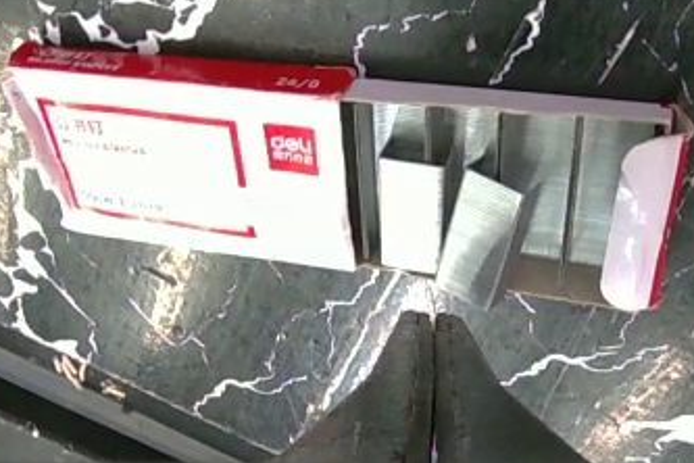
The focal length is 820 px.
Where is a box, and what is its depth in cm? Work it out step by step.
Position in the image: (259, 159)
Opposite edges: (28, 135), (673, 212)
Apparent size = √((673 − 28)² + (212 − 135)²) = 650 px
True size ≈ 12.5 cm
Distance = focal length × true size ÷ apparent size = 820 × 12.5 ÷ 650 = 15.8 cm
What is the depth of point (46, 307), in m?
0.213
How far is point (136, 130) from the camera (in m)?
0.155
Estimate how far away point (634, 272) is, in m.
0.146
